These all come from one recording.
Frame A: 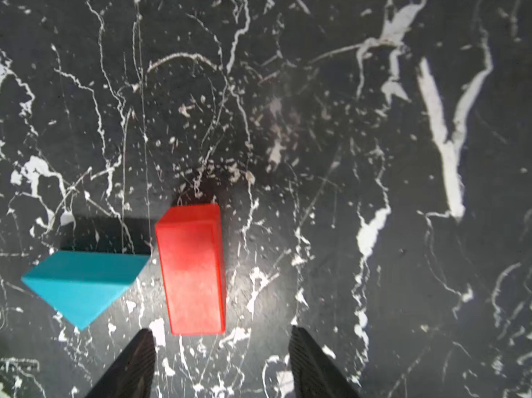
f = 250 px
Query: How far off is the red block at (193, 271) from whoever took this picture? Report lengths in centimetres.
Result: That's 11.4 cm.
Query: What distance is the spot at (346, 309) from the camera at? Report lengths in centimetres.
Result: Around 16.3 cm.
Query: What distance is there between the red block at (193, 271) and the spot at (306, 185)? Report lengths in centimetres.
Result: About 7.4 cm.
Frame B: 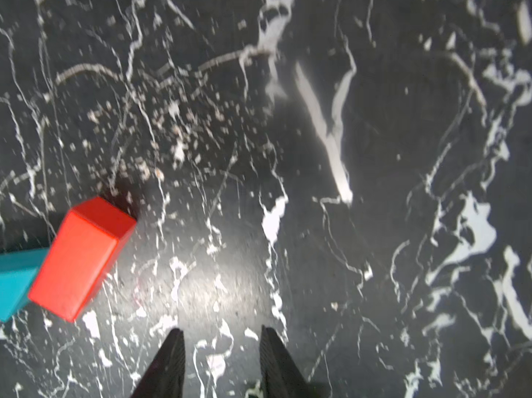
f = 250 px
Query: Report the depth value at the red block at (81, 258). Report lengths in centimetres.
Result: Roughly 11.6 cm from the viewpoint.
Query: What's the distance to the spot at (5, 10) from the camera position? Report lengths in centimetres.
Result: Close to 11.0 cm.
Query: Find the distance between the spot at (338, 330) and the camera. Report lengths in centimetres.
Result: Approximately 18.3 cm.
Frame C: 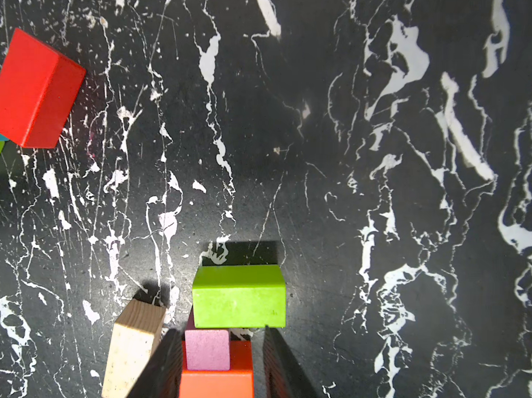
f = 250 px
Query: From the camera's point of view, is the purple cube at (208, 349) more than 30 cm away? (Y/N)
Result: N
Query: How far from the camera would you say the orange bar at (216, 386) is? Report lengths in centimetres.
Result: About 16.7 cm from the camera.
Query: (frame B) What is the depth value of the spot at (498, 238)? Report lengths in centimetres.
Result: Close to 18.4 cm.
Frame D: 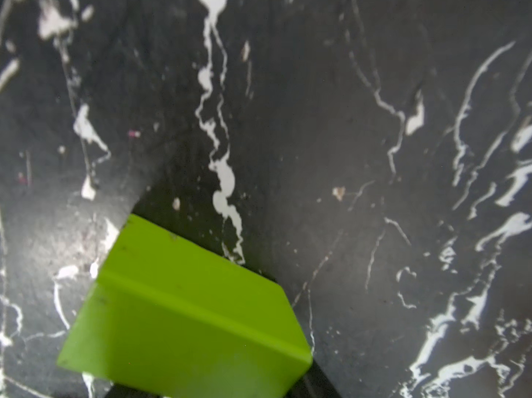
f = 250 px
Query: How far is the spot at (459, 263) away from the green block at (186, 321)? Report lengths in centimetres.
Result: Roughly 11.2 cm in a straight line.
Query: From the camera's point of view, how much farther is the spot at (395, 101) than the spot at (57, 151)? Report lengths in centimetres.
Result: 2.1 cm behind.
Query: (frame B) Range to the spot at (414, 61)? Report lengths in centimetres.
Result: That's 15.1 cm.
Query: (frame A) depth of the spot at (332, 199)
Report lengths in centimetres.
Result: 14.5 cm, roughly.
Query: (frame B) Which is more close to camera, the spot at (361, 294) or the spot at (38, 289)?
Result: the spot at (38, 289)
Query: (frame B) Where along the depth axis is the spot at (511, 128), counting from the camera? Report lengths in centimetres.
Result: Its depth is about 16.8 cm.
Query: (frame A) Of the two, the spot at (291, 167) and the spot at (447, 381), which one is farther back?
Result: I'd go with the spot at (447, 381).
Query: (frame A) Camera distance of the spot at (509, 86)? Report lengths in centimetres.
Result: 14.2 cm.
